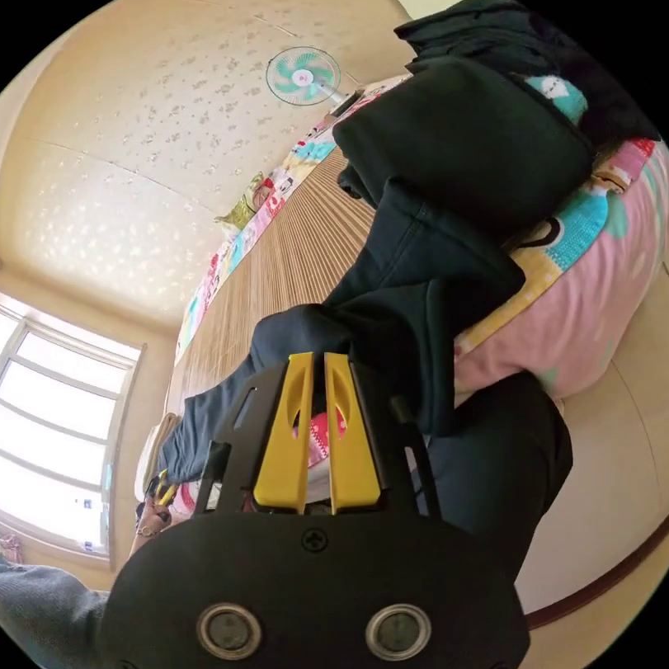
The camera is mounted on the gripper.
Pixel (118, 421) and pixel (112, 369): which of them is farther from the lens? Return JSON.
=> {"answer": "pixel (112, 369)"}
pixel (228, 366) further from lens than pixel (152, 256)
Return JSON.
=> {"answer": false}
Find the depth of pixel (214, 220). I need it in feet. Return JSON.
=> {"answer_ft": 5.6}
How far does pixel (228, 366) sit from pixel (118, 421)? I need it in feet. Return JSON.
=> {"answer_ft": 6.6}
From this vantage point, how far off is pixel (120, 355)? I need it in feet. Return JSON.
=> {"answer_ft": 6.3}
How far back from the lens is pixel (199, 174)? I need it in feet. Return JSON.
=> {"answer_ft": 4.6}
